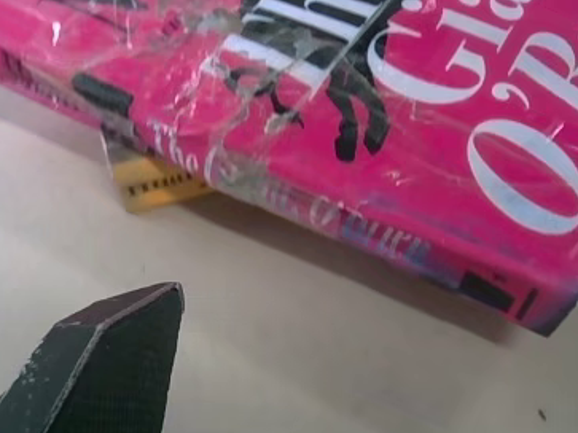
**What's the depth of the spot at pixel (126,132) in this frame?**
6.9 in

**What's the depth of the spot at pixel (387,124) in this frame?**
6.2 in

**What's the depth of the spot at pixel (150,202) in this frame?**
7.1 in

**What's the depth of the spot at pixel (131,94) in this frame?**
6.7 in

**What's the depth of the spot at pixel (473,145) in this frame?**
6.0 in

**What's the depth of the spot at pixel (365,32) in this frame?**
6.9 in

